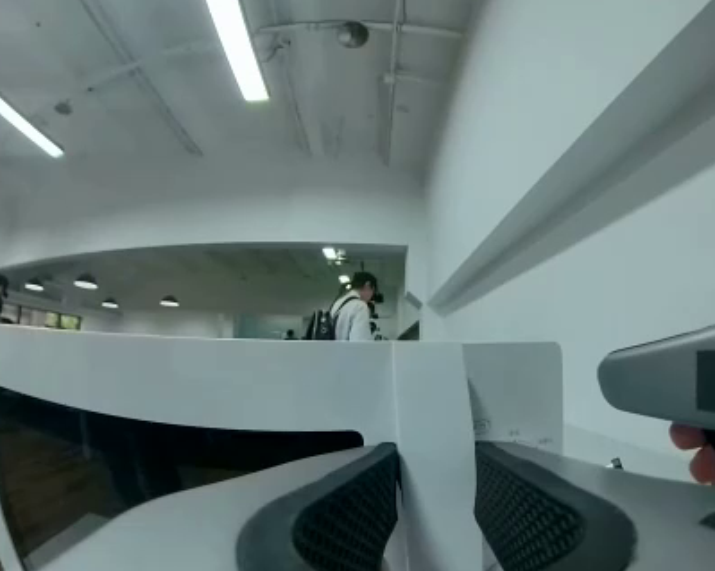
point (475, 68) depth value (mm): 1200
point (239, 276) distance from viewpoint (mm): 5717
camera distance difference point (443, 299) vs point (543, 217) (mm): 1426
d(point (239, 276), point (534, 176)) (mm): 5861
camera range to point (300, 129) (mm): 2845
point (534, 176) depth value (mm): 658
